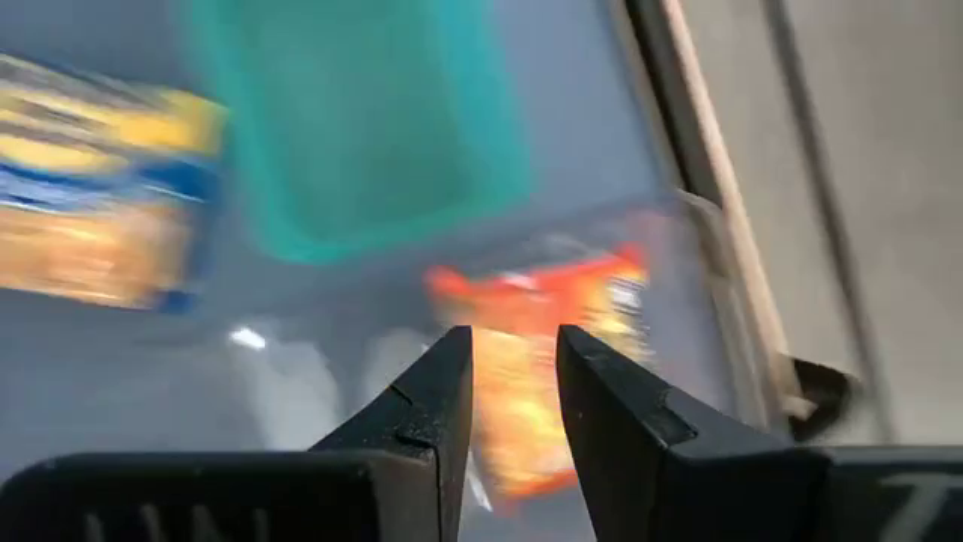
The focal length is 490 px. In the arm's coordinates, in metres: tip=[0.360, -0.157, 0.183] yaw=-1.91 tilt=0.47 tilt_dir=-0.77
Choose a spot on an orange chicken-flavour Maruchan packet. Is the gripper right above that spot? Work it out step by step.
Orange chicken-flavour Maruchan packet: at (513, 306)
Going straight down, the gripper lands at: (434, 320)
Error right in the picture ~ 0.036 m
Error up in the picture ~ 0.009 m
Picture right, in the arm's axes = (cos(yaw), sin(yaw)) = (cos(-1.91), sin(-1.91)) = (-0.333, -0.943)
Picture up, in the arm's axes = (-sin(yaw), cos(yaw)) = (0.943, -0.333)
Move = error right * picture right + error up * picture up = 0.036 * (-0.333, -0.943) + 0.009 * (0.943, -0.333) = (-0.004, -0.037) m
Goal = tip + move = (0.360, -0.157) + (-0.004, -0.037) = (0.356, -0.194) m
Length of the move = sqrt((-0.004)**2 + (-0.037)**2) = 0.037 m
Lined up (within 0.02 m)? 0.037 >= 0.02, so no
